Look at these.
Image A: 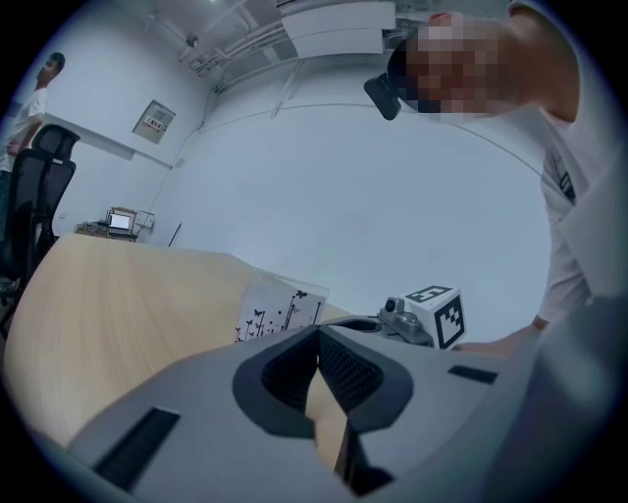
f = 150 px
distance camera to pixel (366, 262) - 73.5cm
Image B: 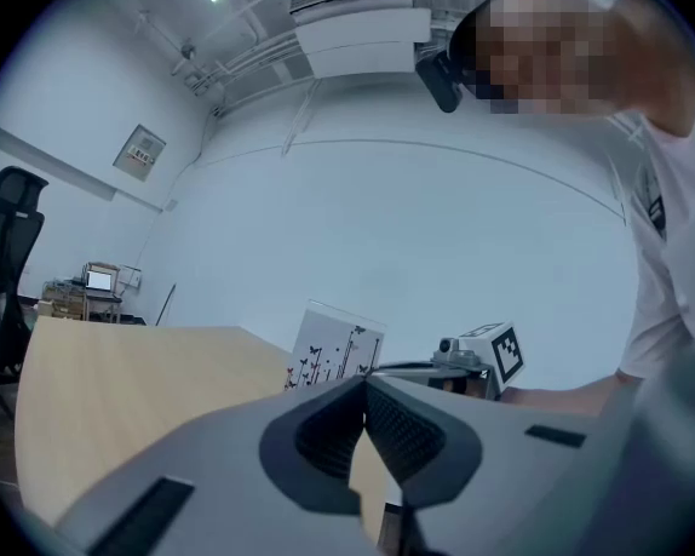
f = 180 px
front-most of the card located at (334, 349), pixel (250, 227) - The card located at (334, 349)
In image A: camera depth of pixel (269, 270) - 91.8cm
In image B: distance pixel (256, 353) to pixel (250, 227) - 84.5cm
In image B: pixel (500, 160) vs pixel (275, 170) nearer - Pixel (500, 160)
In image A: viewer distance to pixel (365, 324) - 20.0cm
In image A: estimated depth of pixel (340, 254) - 78.3cm
